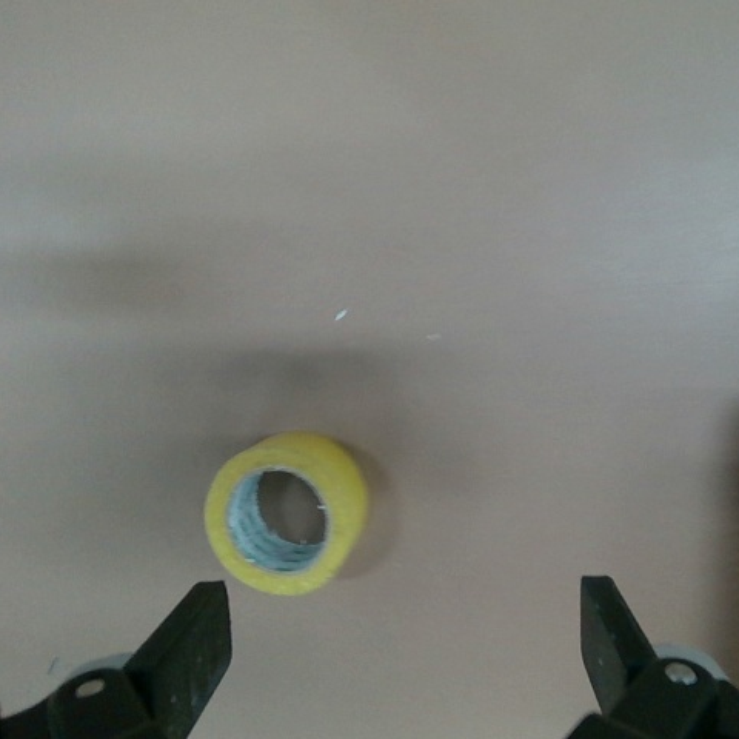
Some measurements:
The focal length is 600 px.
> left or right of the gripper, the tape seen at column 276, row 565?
left
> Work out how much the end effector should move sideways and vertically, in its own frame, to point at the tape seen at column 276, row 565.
left 0.107 m, down 0.107 m
